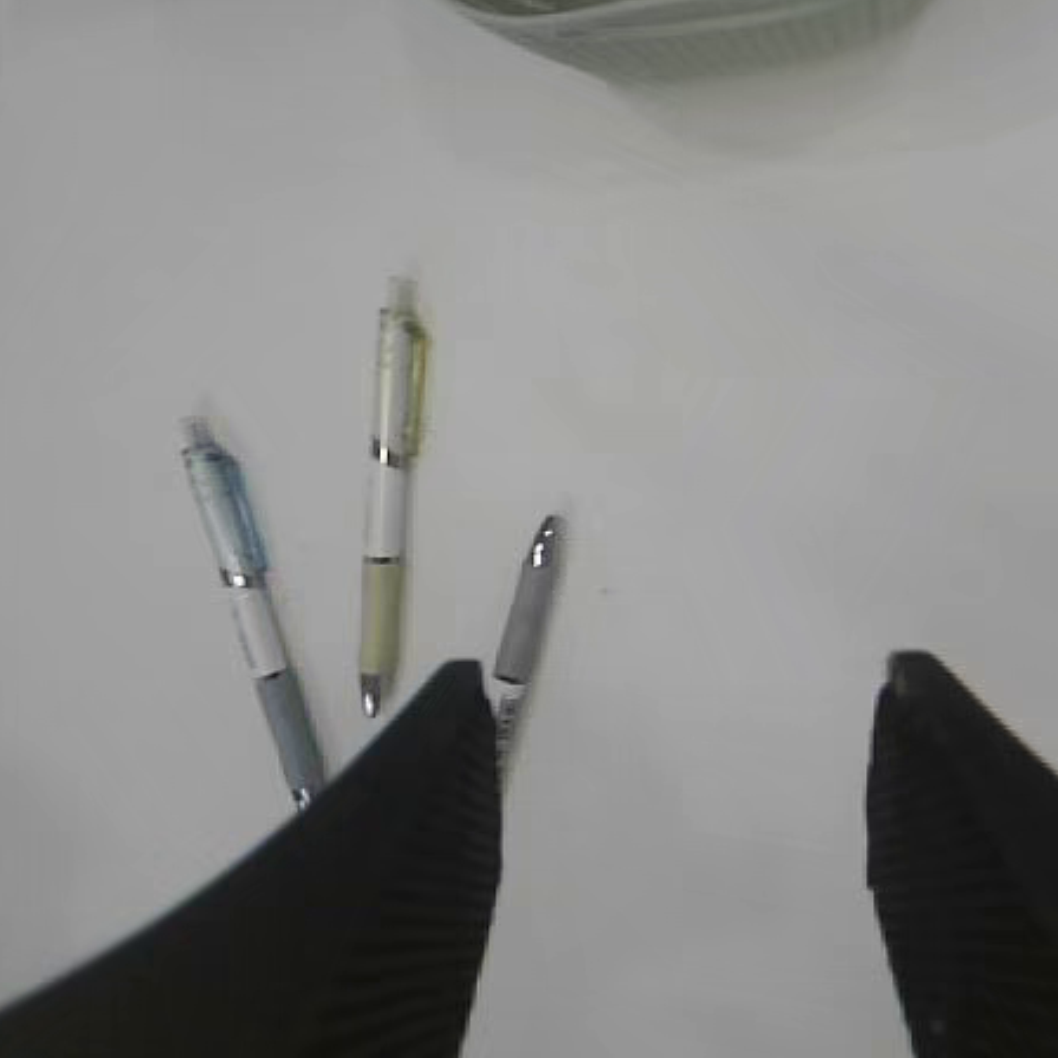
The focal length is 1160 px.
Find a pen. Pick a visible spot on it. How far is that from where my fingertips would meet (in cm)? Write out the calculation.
Where the fingertips would meet: pixel (675, 689), depth ~ 12.1 cm
Pen: pixel (402, 336), depth ~ 38.6 cm
Ahead = object depth - fingertip depth = 38.6 - 12.1 = 26.5 cm
Right of the fingertips ~ -9.3 cm
Down from the fingertips ~ -6.2 cm
Straight-line distance = sqrt(ahead**2 + right**2 + down**2) = sqrt(26.5**2 + (-9.3)**2 + (-6.2)**2) = 28.8 cm
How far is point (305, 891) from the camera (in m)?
0.076
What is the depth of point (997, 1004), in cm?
8.0
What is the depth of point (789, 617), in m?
0.365
